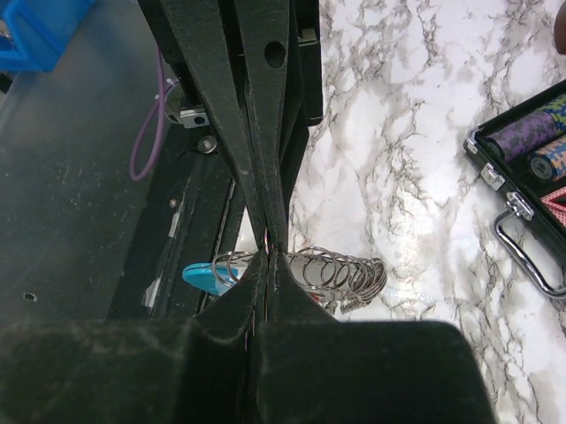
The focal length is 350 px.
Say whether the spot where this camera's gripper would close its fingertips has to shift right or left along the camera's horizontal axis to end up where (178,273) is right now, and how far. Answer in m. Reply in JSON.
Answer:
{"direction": "left", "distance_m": 0.136}

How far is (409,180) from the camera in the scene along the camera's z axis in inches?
17.40

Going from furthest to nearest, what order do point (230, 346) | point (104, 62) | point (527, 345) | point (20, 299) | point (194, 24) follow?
point (104, 62) → point (20, 299) → point (527, 345) → point (194, 24) → point (230, 346)

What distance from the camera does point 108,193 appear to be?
1.739ft

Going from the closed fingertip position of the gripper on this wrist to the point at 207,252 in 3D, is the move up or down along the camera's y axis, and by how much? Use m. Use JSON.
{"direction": "down", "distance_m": 0.032}

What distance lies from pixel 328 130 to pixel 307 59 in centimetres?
33.9

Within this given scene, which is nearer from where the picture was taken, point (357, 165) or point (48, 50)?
point (357, 165)

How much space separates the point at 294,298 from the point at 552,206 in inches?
16.15

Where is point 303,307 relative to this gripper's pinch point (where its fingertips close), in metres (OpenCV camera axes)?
(0.011, 0.004, -0.062)

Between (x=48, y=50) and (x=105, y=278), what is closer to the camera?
(x=105, y=278)

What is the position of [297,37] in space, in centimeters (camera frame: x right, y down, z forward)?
(0.5, -7.3, 14.2)

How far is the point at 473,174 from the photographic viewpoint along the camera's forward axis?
427 mm

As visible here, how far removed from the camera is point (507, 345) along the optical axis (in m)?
0.36

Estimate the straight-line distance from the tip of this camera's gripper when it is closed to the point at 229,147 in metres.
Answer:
0.05

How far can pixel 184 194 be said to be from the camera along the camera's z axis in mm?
500

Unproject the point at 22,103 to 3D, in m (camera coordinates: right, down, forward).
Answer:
(-0.498, -0.209, 0.650)

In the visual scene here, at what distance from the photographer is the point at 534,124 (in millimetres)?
385

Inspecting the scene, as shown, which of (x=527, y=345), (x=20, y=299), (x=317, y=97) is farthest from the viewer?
(x=20, y=299)

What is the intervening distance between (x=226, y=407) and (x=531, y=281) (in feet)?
1.39

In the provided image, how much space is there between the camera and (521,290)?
37.2 cm

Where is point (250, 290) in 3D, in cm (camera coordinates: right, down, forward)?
(-1.0, 2.2, 10.1)

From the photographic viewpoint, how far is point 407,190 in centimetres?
43.7

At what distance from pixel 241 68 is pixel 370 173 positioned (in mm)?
345

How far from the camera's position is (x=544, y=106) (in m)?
0.40

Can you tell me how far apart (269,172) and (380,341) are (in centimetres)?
11.3

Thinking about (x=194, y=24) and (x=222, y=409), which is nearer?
(x=222, y=409)

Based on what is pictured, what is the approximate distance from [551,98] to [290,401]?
1.695 ft
